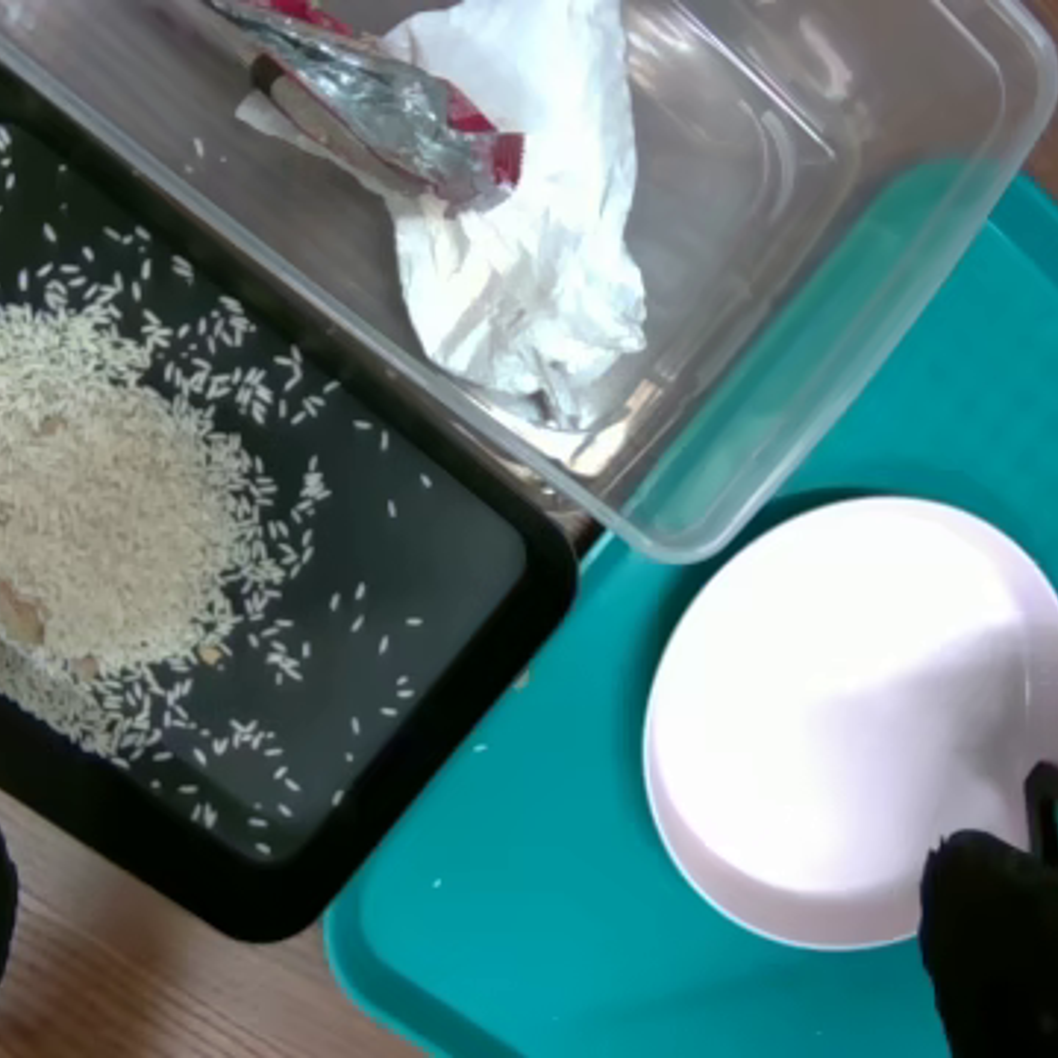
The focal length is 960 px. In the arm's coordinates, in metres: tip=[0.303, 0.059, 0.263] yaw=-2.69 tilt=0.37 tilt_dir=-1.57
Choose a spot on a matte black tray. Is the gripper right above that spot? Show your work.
Matte black tray: pixel (427, 559)
Where the gripper would land: (355, 531)
Error right in the picture ≈ 0.027 m
Error up in the picture ≈ -0.011 m
Picture right, in the arm's axes = (cos(yaw), sin(yaw)) = (cos(-2.69), sin(-2.69)) = (-0.900, -0.436)
Picture up, in the arm's axes = (-sin(yaw), cos(yaw)) = (0.436, -0.900)
Move = error right · picture right + error up · picture up = 0.027 · (-0.900, -0.436) + (-0.011) · (0.436, -0.900) = (-0.029, -0.002) m
Goal = tip + move = (0.303, 0.059) + (-0.029, -0.002) = (0.274, 0.057) m
Distance to move = √((-0.029)² + (-0.002)²) = 0.029 m
Lined up (within 0.02 m)? 0.029 ≥ 0.02, so no
